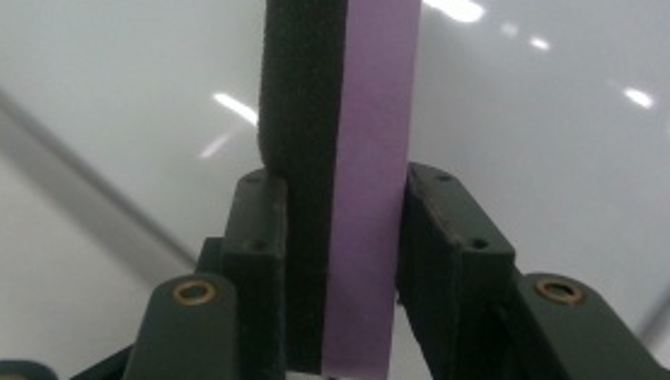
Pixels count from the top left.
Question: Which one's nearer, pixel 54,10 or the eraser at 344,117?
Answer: The eraser at 344,117.

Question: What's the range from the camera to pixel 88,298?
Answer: 19.3 centimeters.

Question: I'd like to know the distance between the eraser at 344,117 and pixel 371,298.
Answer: 3.3 centimeters.

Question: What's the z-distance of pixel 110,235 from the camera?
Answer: 21.2 centimeters.

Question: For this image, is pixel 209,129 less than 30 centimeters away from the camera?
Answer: Yes.

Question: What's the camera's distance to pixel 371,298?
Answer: 9.7 centimeters.

